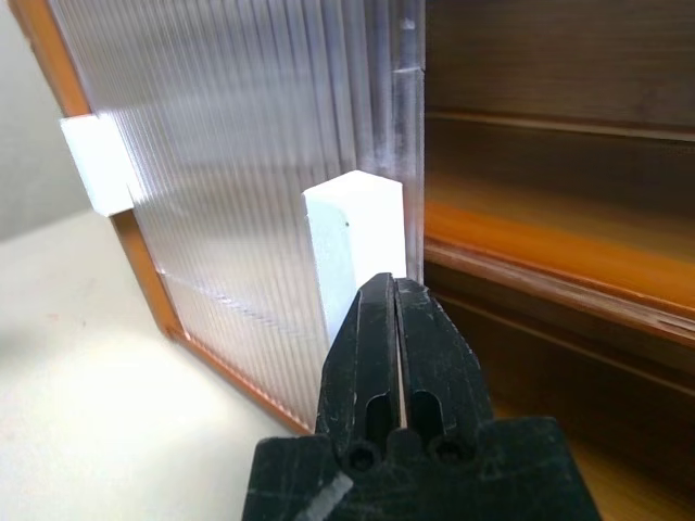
The distance from the camera to the spot at pixel 171,312 is 31 cm.
Of the spot at pixel 443,466 and the spot at pixel 561,60, the shallower in depth is the spot at pixel 443,466.
The depth of the spot at pixel 274,33 is 13 cm.
